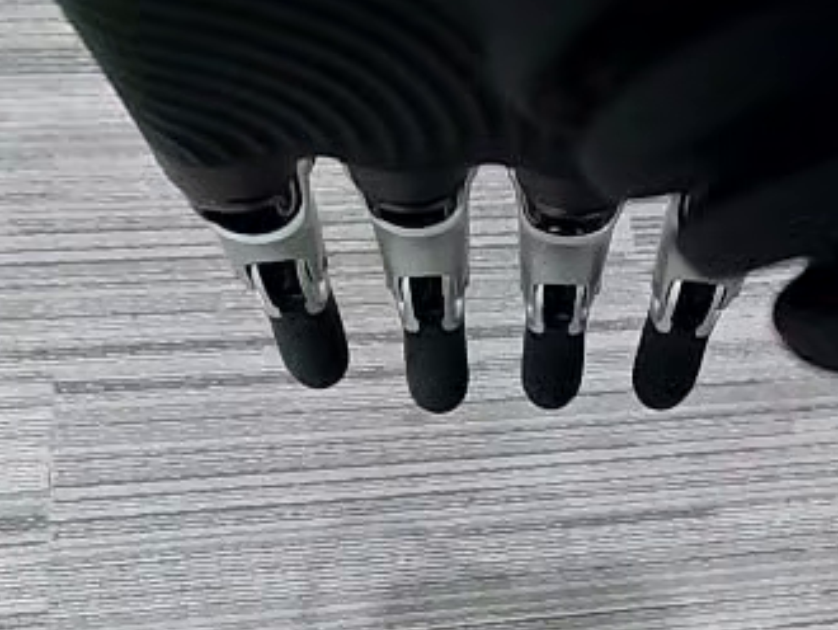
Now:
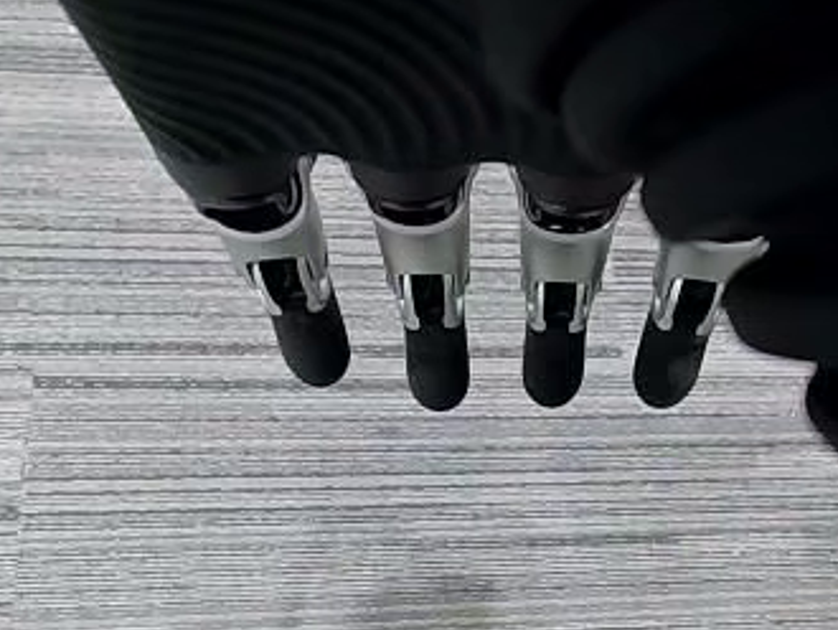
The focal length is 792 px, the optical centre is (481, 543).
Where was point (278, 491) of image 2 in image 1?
[306, 485]
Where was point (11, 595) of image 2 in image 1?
[46, 604]
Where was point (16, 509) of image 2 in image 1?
[45, 517]
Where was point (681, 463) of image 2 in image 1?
[716, 434]
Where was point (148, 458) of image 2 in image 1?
[175, 459]
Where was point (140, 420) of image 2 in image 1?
[163, 421]
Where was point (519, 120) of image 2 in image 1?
on the gripper
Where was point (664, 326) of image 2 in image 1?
on the gripper
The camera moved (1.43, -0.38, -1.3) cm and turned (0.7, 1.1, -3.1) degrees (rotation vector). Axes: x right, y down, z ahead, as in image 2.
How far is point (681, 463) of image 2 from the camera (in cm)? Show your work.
Same point in image 1: (716, 434)
Lens distortion: small
Corrected for the turn = (716, 434) rotated by (-0.7, -1.1, 3.1) degrees = (704, 457)
Parallax in x = 704 - 681 = 23 px
Pixels from centre = 704 - 481 = 223 px
Depth = (focal length · move right - pixels from centre · move ahead) / parallax = (792 · 1.43 - 223 · (-1.3)) / 23 = (1132.56 - (-289.9)) / 23 = 1422.46 / 23 = 61.8 cm
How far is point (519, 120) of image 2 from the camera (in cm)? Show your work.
Same point in image 1: it moves with the camera, so can't triangulate
Depth by eye ≈ 8.7 cm
